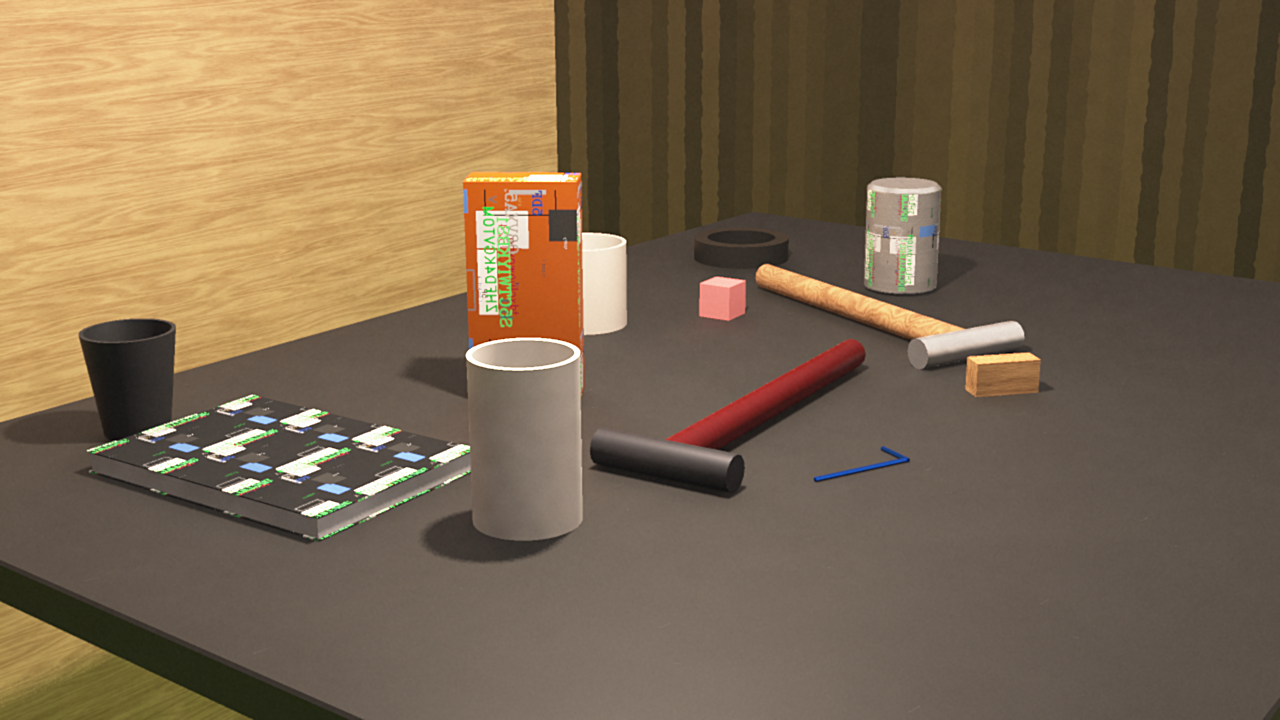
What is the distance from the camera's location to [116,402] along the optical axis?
1.164 m

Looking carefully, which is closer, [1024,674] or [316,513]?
[1024,674]

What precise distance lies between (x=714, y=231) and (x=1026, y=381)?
1.921 feet

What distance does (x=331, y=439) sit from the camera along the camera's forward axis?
113.1 cm

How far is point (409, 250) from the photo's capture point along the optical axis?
6.636 ft

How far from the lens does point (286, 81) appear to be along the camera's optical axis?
1.819 m

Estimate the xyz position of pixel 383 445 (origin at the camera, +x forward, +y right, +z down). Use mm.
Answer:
(1118, -183, 61)

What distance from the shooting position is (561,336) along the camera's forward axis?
4.104 feet

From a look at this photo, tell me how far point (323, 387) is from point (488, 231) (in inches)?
8.07

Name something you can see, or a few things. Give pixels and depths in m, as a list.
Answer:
- can (902, 236): 1.570 m
- box (524, 258): 1.235 m

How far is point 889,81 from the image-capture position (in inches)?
174.46

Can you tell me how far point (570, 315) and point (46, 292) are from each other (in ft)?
2.202

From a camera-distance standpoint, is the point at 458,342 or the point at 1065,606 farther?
the point at 458,342

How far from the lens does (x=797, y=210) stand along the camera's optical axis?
4.621 metres

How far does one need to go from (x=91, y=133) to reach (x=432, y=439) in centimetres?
71.5

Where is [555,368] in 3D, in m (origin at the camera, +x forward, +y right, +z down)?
(0.968, -0.052, 0.005)

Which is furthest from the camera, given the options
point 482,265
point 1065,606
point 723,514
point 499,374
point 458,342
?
point 458,342

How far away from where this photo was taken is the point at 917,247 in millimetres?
1574
